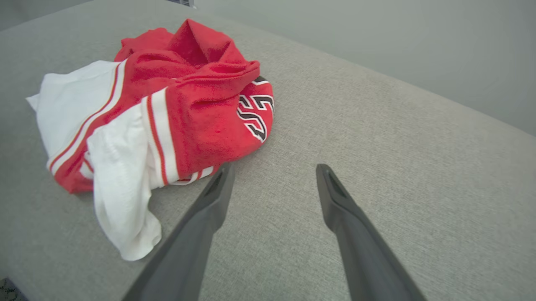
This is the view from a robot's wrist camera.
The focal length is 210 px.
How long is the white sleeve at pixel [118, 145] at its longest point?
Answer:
0.105 m
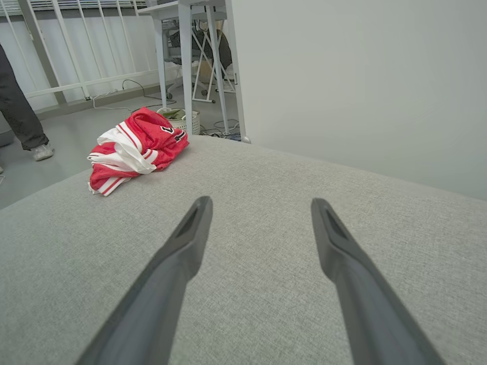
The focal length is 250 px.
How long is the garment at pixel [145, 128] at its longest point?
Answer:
0.168 m
